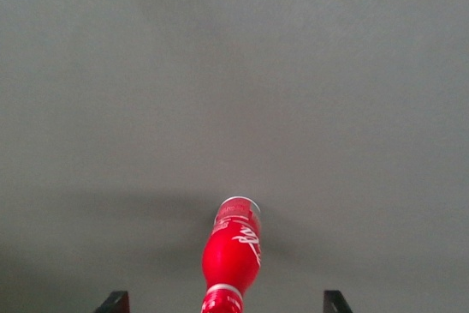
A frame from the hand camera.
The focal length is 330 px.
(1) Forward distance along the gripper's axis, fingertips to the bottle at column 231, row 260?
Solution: Close to 3.3 inches.
